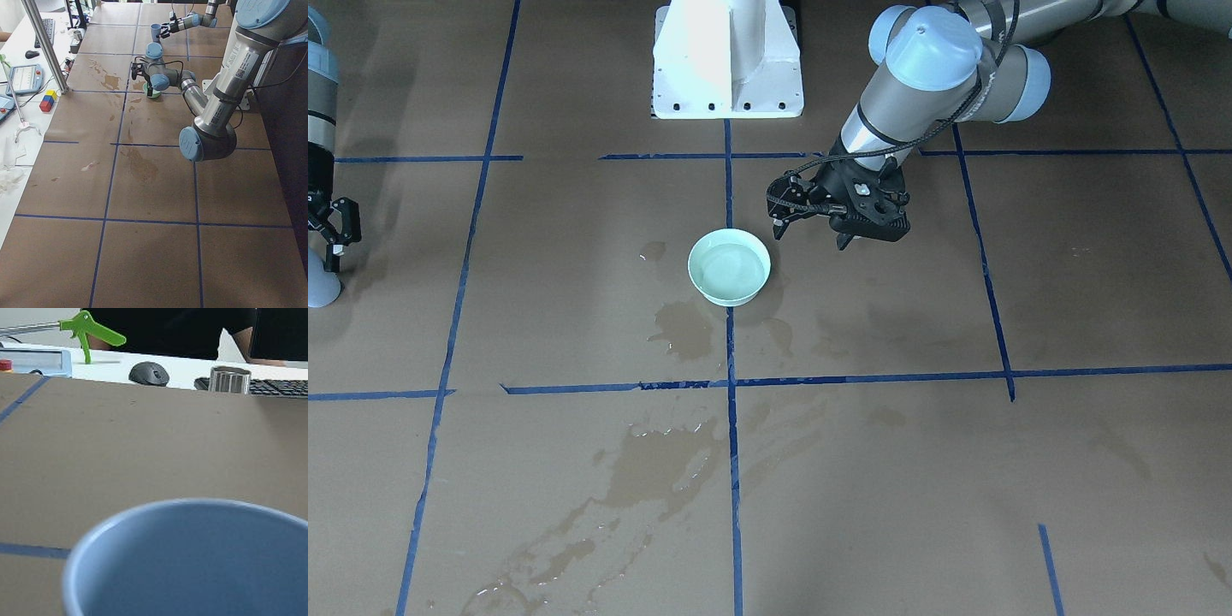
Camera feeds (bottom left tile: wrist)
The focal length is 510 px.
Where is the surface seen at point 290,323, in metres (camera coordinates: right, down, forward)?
(0.194, -0.197, 0.711)

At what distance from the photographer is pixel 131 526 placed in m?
0.145

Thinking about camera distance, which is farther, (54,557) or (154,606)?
(54,557)

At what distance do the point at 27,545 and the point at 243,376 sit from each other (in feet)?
1.530

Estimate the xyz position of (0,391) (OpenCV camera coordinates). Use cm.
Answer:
(-18.0, -8.3, 60.7)

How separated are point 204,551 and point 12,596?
152 millimetres

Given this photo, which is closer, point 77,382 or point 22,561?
point 22,561

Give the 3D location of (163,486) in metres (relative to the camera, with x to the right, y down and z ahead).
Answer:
(0.008, 0.020, 0.405)

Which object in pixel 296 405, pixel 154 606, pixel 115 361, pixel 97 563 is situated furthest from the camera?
pixel 115 361

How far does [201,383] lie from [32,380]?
485 mm

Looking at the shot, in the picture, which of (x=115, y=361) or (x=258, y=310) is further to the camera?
(x=115, y=361)

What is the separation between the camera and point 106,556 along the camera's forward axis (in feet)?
0.460

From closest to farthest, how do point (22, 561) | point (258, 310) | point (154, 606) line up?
point (154, 606) < point (22, 561) < point (258, 310)

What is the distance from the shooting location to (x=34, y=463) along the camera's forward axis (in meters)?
0.428

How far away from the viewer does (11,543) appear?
12.49 inches

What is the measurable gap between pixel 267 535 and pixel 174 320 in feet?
4.595

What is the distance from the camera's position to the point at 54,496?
377mm

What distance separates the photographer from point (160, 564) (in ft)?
0.508

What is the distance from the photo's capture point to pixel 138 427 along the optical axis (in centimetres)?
53.0

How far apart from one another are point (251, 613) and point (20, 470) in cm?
29.2

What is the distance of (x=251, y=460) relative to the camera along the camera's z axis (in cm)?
46.9

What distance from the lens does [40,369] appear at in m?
1.006
